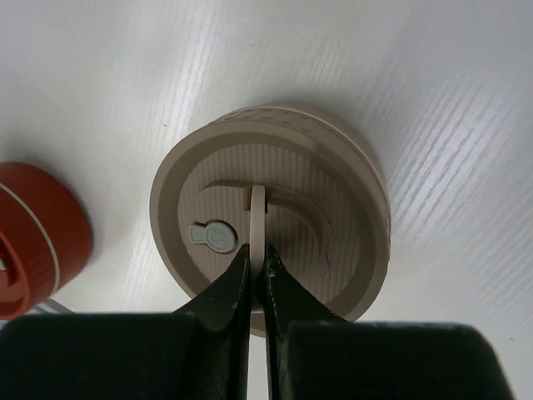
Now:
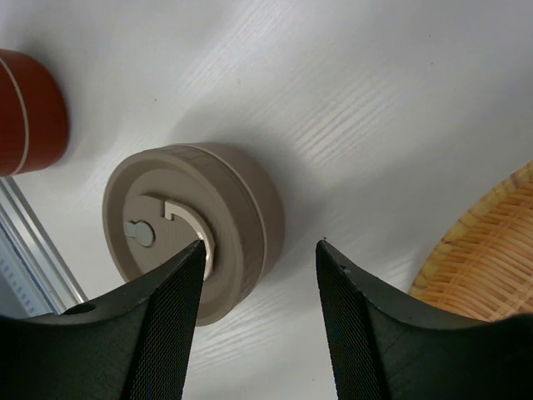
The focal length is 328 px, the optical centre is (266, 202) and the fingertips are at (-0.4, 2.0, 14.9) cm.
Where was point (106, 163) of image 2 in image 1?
[142, 229]
